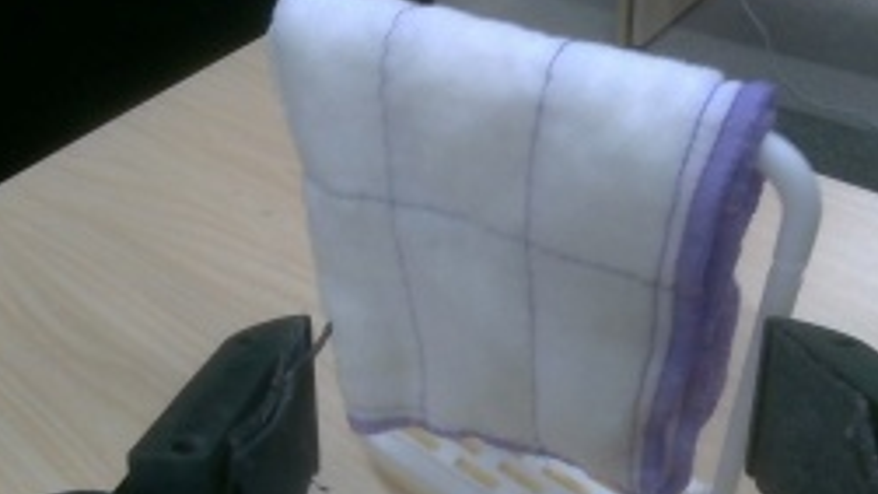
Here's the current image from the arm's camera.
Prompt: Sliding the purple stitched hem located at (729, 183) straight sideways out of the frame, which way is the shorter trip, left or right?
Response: Right.

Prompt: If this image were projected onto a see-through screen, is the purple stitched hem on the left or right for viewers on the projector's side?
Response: Right.

